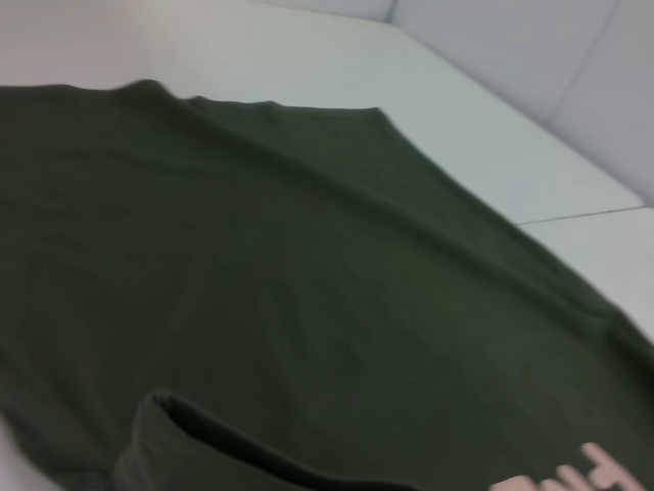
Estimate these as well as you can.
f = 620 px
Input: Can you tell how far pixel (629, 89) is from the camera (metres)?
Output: ~0.867 metres
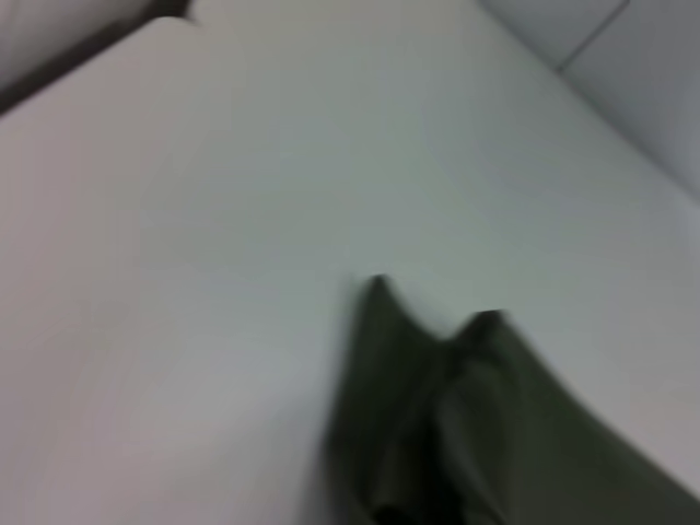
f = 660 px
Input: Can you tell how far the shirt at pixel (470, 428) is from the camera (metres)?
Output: ~0.354 metres
